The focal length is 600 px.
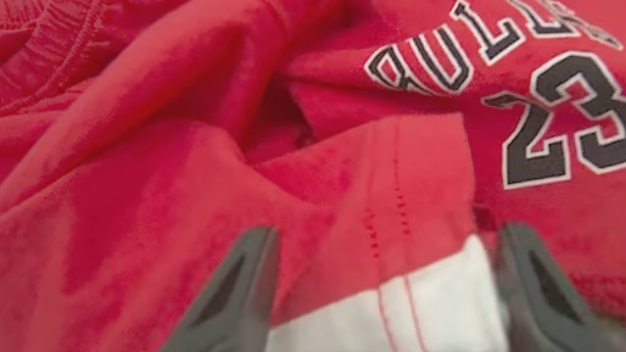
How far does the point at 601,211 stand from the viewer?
0.127 m

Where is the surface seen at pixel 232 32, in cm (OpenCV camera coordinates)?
(-1.9, -3.5, 15.5)

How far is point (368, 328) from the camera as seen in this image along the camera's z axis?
3.65 inches

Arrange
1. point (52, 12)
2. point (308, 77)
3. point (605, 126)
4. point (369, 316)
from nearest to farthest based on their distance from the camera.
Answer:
point (369, 316)
point (605, 126)
point (308, 77)
point (52, 12)

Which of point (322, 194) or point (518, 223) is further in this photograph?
point (322, 194)

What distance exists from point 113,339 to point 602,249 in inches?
4.41

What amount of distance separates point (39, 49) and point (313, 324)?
17.7 cm

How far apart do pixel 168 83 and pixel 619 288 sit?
11.7 cm

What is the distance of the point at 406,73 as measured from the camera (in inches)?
5.76

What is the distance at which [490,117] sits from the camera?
0.142 m

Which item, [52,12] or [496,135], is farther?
[52,12]

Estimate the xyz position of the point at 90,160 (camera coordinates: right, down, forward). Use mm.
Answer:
(-54, -4, 155)

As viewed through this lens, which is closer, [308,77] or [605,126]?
[605,126]

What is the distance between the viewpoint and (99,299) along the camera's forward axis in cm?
14.3

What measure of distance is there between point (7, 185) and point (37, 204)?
0.43 inches

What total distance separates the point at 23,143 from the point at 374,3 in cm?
12.7

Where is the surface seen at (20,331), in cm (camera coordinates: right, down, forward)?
(-6.9, 3.7, 14.9)

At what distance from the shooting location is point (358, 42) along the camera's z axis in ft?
0.531

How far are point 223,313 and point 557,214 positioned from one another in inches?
3.25

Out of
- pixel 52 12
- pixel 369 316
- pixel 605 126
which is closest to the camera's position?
pixel 369 316

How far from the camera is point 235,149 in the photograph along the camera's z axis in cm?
15.0

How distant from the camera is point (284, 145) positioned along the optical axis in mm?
166

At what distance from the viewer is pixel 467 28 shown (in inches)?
5.60
